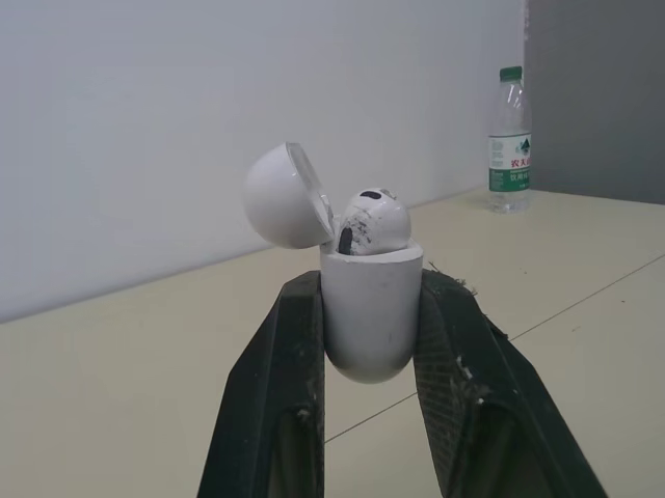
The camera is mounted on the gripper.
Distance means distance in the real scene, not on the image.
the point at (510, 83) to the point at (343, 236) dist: 27in
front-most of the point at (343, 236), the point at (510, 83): The point at (343, 236)
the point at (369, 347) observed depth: 3in
